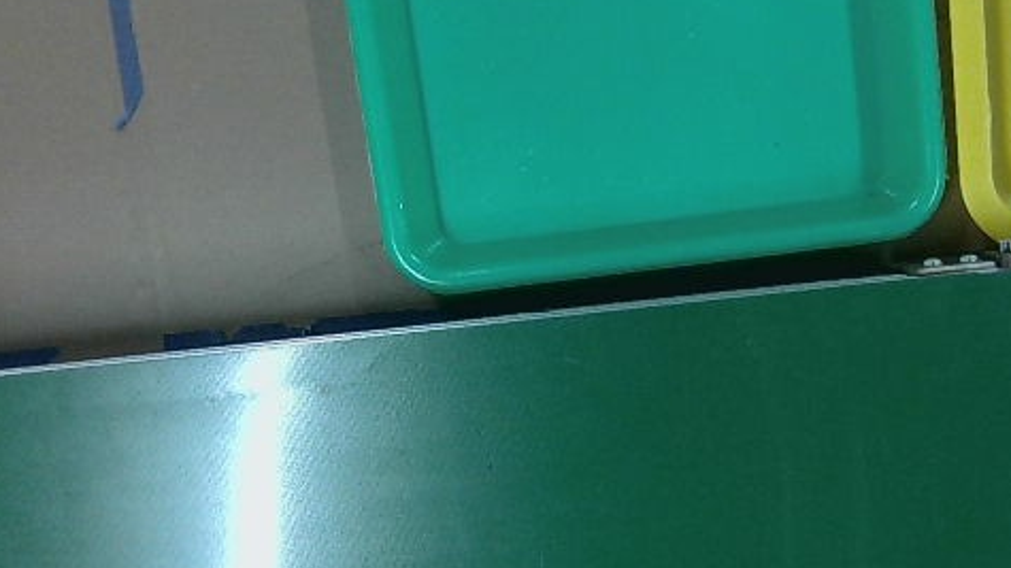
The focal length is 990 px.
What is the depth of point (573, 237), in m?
0.461
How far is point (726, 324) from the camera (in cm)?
40.3
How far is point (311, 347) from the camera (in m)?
0.408
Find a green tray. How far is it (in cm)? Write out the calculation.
Pixel: (650, 49)
Edge pixels: (358, 66), (933, 21)
Apparent span = √((933 - 358)² + (66 - 21)²) = 577 px
Physical span ≈ 25.1 cm
Distance from the camera = focal length · physical span / apparent span = 990 · 25.1 / 577 = 43.1 cm
